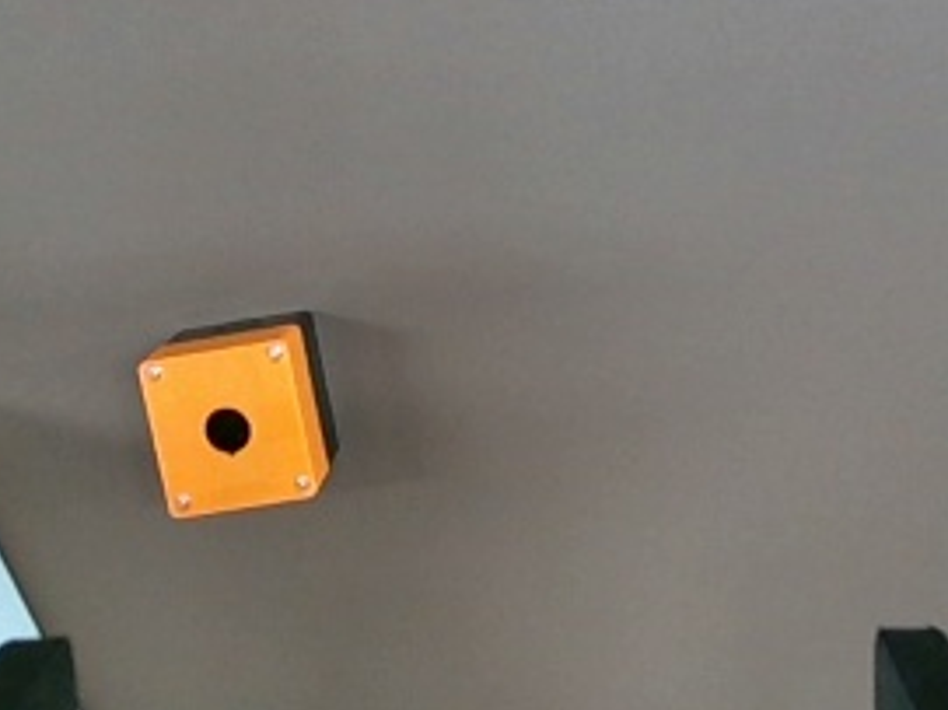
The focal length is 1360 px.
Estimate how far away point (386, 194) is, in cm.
68.6
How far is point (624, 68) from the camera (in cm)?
67.6
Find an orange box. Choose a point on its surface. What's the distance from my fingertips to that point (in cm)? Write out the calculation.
Where the fingertips would meet: pixel (478, 655), depth ≈ 16.4 cm
Orange box: pixel (236, 393), depth ≈ 63.5 cm
Forward = object depth - fingertip depth = 63.5 - 16.4 = 47.1 cm
Right of the fingertips ≈ -14.5 cm
Down from the fingertips ≈ 4.9 cm
Distance = √(forward² + right² + down²) = √(47.1² + (-14.5)² + 4.9²) = 49.5 cm
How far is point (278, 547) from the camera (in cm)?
71.0
